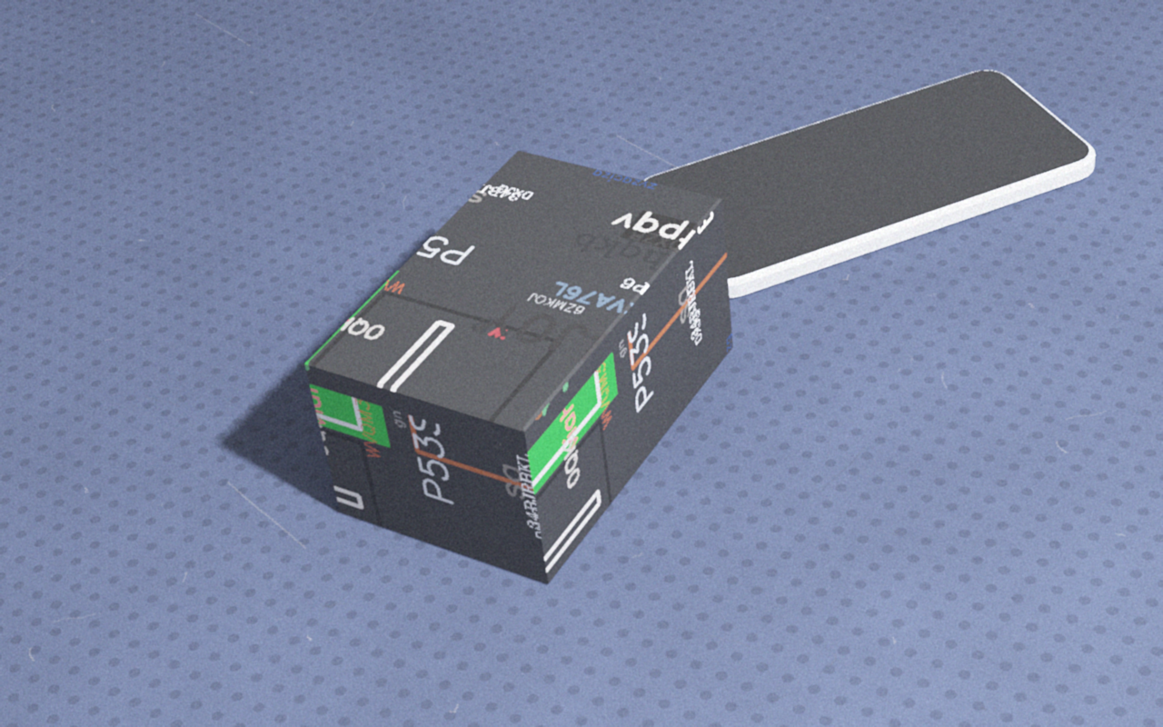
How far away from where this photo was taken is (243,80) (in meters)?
0.850

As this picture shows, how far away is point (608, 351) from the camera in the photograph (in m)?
0.600

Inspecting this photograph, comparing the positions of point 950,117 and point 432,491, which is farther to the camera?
point 950,117

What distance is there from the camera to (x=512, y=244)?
635 millimetres

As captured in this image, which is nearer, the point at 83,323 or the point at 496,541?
the point at 496,541

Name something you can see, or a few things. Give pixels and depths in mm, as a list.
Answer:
- phone (881,175): 735 mm

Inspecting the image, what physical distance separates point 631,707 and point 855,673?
62mm

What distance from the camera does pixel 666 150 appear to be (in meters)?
0.777

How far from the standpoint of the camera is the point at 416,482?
60.7 centimetres

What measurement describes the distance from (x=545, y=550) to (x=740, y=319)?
13.5cm

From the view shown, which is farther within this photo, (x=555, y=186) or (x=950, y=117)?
(x=950, y=117)

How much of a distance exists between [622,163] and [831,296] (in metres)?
0.115

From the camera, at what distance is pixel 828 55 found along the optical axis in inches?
32.20

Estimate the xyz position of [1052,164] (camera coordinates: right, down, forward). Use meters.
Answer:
(0.167, -0.070, 0.730)

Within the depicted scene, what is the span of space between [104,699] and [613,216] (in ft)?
0.689

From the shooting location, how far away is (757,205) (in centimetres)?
72.9

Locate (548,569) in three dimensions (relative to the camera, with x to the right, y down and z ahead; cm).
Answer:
(-1.0, 6.0, 60.1)

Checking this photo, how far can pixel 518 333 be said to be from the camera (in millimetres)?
600
